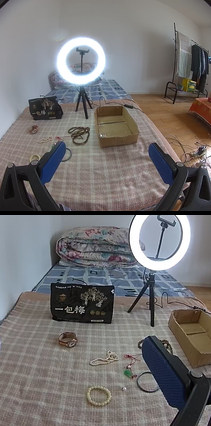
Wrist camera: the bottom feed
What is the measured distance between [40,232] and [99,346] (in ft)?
2.844

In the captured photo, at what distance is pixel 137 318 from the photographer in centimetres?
71.7

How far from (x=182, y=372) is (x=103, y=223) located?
1844 millimetres

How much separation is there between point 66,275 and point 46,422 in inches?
41.00

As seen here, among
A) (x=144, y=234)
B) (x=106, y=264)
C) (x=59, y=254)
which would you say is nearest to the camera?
(x=59, y=254)

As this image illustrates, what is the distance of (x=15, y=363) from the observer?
1.439 feet

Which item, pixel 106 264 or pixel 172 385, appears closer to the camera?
pixel 172 385

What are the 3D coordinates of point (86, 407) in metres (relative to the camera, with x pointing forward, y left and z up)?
(0.369, 0.033, -0.206)

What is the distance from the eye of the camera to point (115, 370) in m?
0.475

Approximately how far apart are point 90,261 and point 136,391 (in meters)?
1.171

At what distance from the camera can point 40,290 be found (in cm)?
93.1

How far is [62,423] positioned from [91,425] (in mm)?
62

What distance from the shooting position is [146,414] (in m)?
0.359

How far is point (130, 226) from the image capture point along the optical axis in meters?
0.492

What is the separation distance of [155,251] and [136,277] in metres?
0.848

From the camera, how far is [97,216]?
156.3 centimetres

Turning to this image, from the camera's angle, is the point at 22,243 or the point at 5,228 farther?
the point at 22,243

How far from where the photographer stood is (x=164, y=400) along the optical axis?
0.390 metres

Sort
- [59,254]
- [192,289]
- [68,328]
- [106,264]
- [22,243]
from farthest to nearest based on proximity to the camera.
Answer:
[192,289], [106,264], [59,254], [22,243], [68,328]

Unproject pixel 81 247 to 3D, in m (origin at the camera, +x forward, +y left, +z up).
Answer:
(1.288, 0.179, 0.582)

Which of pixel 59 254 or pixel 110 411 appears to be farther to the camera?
pixel 59 254

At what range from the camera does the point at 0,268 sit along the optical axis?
54.6cm

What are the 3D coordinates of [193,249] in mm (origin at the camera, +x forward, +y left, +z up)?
(1830, -1150, 796)
